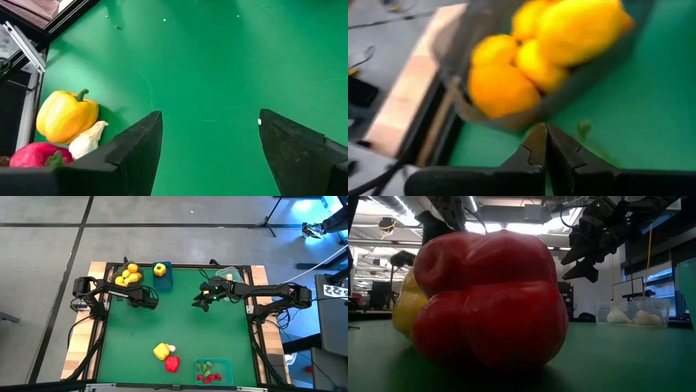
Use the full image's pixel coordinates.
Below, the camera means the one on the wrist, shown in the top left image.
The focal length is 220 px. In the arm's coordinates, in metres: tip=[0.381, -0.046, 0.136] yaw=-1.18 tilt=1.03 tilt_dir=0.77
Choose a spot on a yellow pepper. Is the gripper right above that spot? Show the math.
Yellow pepper: pixel (67, 116)
Spot straight below the gripper: (270, 164)
Gap right in the picture ≈ -0.262 m
Gap up in the picture ≈ 0.083 m
Picture right, in the arm's axes = (cos(yaw), sin(yaw)) = (cos(-1.18), sin(-1.18)) = (0.381, -0.925)
Picture up, in the arm's axes = (-sin(yaw), cos(yaw)) = (0.925, 0.381)
Move = gap right · picture right + gap up · picture up = -0.262 · (0.381, -0.925) + 0.083 · (0.925, 0.381) = (-0.023, 0.274) m
New position = tip + move = (0.381, -0.046) + (-0.023, 0.274) = (0.358, 0.228) m
Distance to move = √((-0.023)² + 0.274²) = 0.275 m
Lined up (within 0.02 m)? 0.275 ≥ 0.02, so no
